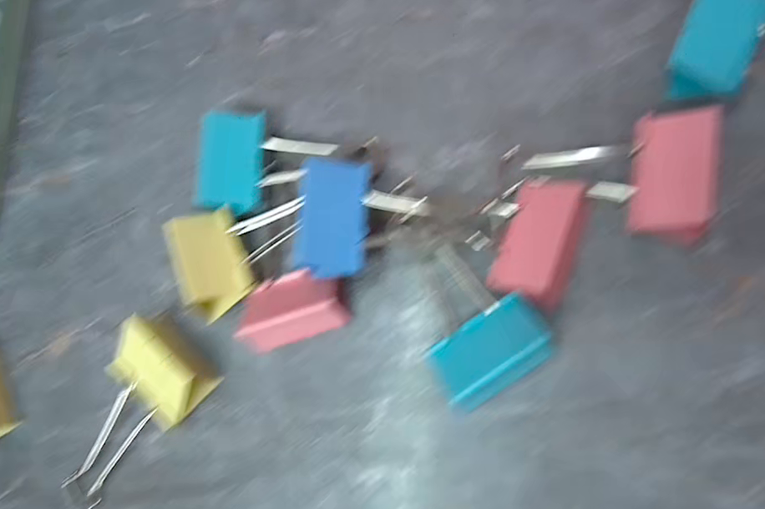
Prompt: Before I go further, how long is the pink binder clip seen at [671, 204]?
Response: ~2.2 in

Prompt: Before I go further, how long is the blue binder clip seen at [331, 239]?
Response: ~2.2 in

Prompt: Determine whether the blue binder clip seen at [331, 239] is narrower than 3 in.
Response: yes

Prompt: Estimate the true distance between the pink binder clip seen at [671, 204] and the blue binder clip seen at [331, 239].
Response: ~6.2 in

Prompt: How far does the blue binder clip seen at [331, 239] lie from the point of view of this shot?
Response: ~10.8 in

